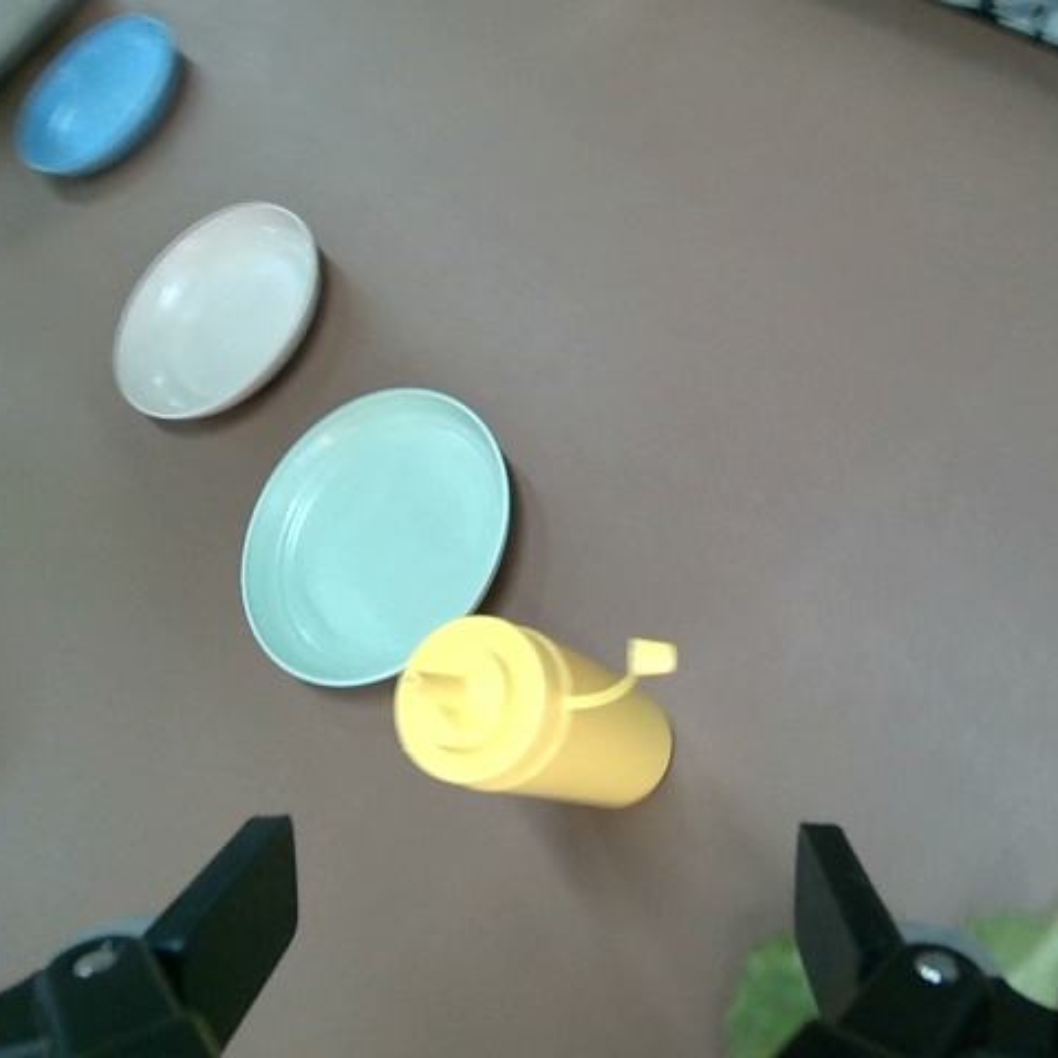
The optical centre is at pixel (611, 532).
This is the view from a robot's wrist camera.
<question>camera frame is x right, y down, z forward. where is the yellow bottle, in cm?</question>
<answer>-2.9, 6.4, 30.4</answer>
